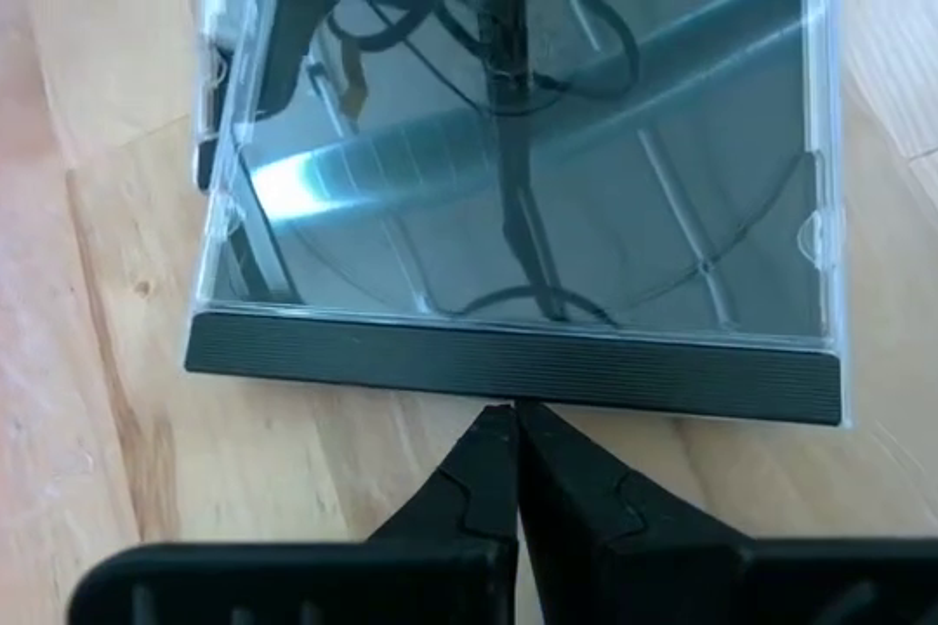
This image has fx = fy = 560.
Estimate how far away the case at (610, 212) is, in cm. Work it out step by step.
Physical size ≈ 13.7 cm
Opposite edges: (209, 212), (841, 212)
Size in the image = 841 - 209 = 632 px
Distance = focal length * physical size / size in the image = 560 * 13.7 / 632 = 12.1 cm
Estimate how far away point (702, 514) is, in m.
0.064
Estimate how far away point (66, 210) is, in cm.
14.5
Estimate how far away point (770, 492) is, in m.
0.107
